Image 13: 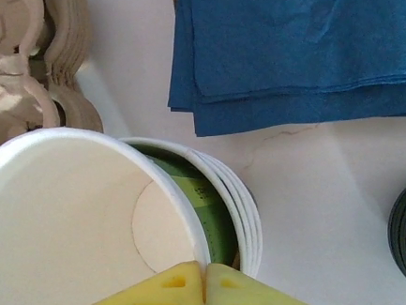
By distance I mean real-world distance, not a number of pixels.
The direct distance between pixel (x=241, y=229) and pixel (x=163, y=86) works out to 194 mm.
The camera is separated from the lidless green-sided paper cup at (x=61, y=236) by 147 mm.
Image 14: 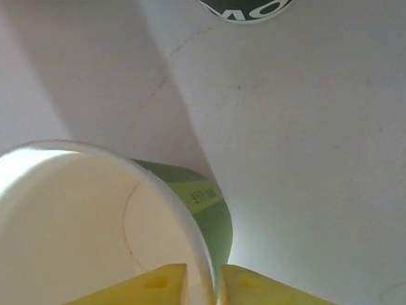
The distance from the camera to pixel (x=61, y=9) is 223 mm.
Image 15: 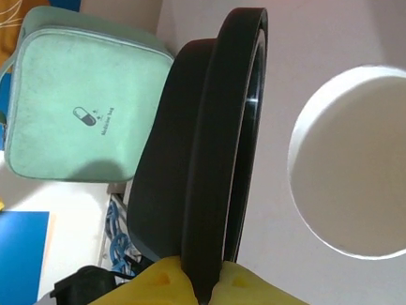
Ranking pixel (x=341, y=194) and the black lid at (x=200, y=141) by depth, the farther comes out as pixel (x=341, y=194).
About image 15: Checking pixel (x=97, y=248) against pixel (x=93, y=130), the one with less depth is pixel (x=93, y=130).
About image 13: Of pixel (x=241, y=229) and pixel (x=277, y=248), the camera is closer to pixel (x=241, y=229).
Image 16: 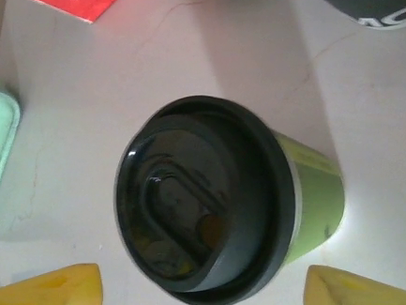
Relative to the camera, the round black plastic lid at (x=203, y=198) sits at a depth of 141 mm.
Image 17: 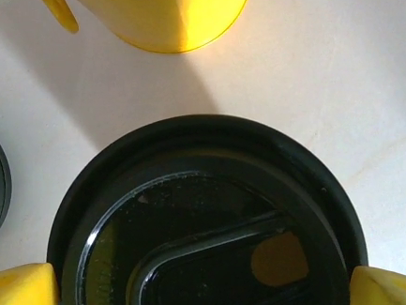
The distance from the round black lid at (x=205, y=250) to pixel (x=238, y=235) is 9 mm.
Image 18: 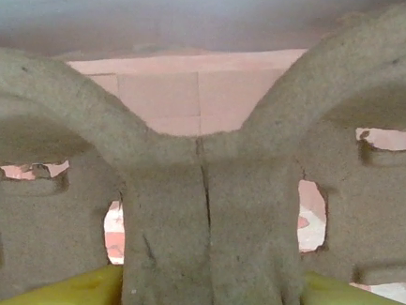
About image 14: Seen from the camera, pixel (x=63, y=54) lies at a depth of 223 mm.
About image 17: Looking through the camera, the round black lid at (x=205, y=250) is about 90 mm away.
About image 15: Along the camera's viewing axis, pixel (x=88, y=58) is 502 mm out.
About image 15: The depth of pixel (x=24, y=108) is 515 mm.
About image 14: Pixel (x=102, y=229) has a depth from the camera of 171 mm.
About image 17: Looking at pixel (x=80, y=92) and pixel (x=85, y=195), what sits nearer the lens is pixel (x=85, y=195).
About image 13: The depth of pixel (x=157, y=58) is 306 mm.
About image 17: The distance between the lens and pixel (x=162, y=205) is 91 mm.
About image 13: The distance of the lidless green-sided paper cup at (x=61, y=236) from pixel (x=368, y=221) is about 214 mm.
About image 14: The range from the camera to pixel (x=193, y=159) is 203 mm.
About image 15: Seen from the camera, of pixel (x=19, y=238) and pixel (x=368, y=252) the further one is pixel (x=19, y=238).
